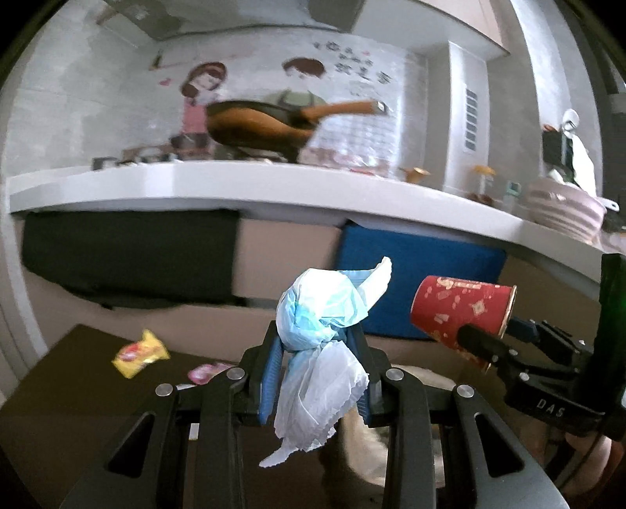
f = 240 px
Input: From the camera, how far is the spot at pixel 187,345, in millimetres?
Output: Around 402 millimetres.
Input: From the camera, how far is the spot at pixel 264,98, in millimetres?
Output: Around 726 millimetres.
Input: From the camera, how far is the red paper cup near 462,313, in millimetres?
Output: Around 148 millimetres.
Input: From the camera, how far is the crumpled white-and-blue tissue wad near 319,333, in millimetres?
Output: Around 97 millimetres.
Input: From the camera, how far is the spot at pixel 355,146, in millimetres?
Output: Around 813 millimetres.
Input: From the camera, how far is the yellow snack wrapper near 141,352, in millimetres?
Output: Around 348 millimetres.
